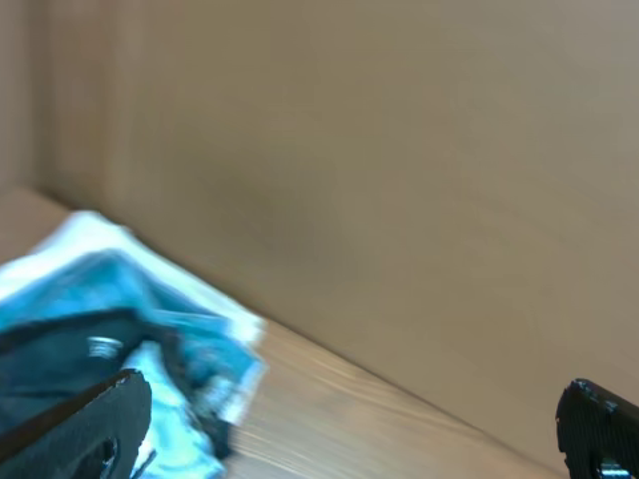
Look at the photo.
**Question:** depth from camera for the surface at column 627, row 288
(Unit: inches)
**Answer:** 15.1

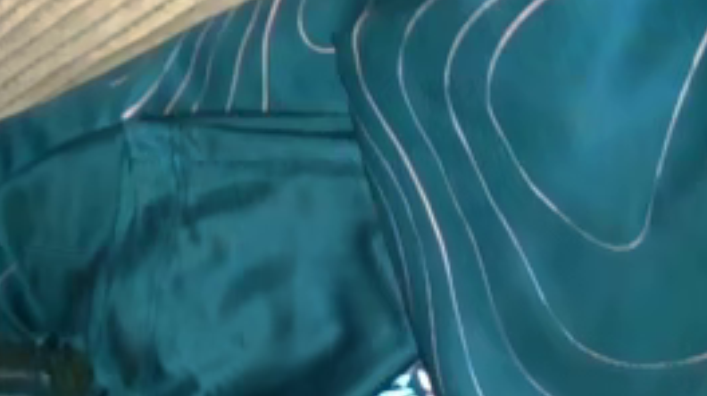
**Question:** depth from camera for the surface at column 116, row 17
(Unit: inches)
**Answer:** 12.8

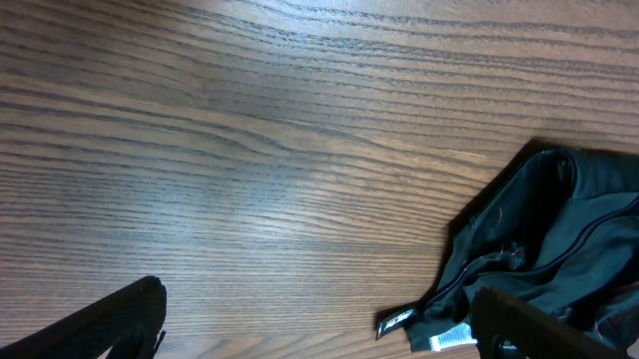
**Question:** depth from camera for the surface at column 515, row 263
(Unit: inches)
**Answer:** 9.8

